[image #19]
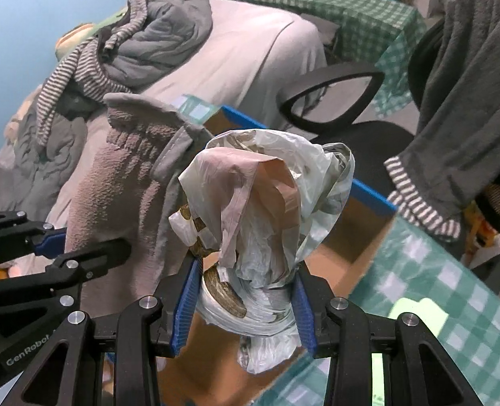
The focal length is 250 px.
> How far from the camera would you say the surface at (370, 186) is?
532 mm
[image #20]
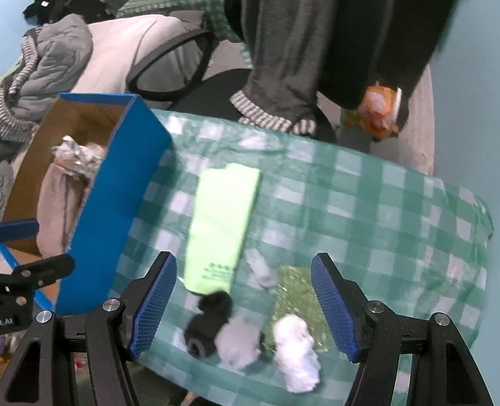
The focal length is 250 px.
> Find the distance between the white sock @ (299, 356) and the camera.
216 mm
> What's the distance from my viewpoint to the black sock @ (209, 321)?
259 mm
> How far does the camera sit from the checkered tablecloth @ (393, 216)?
290 mm
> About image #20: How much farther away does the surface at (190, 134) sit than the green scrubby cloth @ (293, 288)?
96 mm
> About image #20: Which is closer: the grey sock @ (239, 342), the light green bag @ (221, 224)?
the grey sock
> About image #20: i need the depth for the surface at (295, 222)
309 mm
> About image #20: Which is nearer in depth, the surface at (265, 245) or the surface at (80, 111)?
the surface at (265, 245)
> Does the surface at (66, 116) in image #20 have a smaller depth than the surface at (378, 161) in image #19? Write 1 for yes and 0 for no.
1
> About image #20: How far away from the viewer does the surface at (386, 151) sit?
650 mm
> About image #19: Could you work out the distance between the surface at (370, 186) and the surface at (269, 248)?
528 mm
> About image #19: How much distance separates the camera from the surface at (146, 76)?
863 mm
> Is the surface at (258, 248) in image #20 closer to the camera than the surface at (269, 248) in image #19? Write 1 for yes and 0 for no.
0
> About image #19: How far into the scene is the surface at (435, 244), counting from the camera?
258 mm
